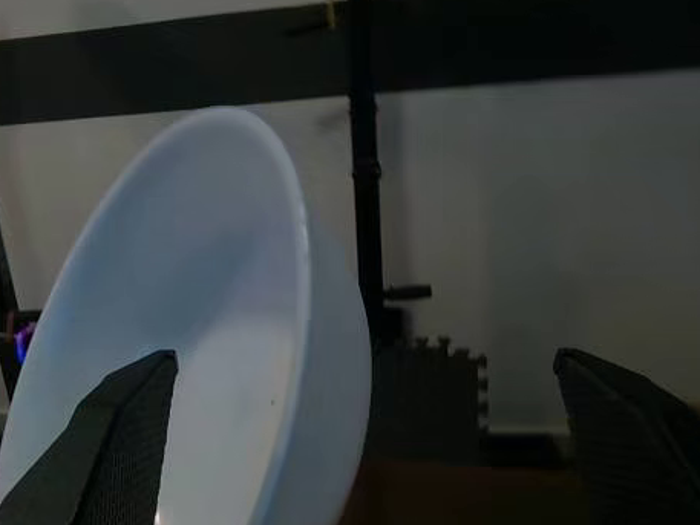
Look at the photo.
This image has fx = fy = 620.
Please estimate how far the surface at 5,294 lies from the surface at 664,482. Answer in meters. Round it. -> roughly 1.15 m
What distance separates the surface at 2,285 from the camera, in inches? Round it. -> It's 40 in away.
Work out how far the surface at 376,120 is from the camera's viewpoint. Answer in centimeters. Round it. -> I'd say 99 cm.
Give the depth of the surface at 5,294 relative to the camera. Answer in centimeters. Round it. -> 103 cm from the camera.
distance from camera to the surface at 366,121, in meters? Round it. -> Maybe 0.98 m.
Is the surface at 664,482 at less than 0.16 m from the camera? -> Yes
